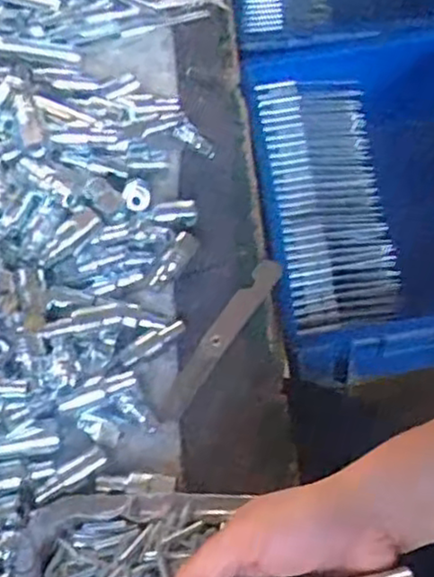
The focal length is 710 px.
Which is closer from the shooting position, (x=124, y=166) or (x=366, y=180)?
(x=124, y=166)

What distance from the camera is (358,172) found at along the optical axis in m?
0.872

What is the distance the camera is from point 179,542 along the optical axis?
0.418 m

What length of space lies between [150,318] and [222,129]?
0.187 m

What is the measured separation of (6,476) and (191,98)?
1.145 ft

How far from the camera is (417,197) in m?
0.864

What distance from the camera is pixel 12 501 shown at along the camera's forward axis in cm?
45.1

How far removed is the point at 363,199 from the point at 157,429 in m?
0.492

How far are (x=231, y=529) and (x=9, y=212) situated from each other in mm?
282

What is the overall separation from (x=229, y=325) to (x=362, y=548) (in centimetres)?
20.5

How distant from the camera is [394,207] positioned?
0.860 metres

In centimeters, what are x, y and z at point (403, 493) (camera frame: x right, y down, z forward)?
(10.2, 11.2, 37.3)

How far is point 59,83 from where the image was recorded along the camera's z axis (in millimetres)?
611

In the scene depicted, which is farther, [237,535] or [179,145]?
[179,145]

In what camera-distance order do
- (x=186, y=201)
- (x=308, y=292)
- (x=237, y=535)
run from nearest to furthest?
(x=237, y=535)
(x=186, y=201)
(x=308, y=292)

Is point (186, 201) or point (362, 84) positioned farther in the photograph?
point (362, 84)

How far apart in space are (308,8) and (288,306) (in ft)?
1.843

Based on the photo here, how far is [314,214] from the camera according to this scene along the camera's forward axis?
853 mm

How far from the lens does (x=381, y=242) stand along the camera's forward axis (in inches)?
33.04

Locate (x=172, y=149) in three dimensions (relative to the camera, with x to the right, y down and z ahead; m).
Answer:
(-0.035, -0.112, 0.585)

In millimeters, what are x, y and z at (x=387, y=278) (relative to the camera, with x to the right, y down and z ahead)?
(197, -11, 811)

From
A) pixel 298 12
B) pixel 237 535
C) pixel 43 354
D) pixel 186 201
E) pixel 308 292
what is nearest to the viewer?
pixel 237 535

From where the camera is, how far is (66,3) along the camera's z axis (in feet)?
2.123
